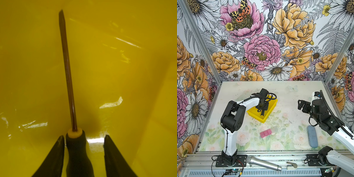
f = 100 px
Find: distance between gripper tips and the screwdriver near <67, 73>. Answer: The screwdriver near <67, 73> is 2.5 inches away.
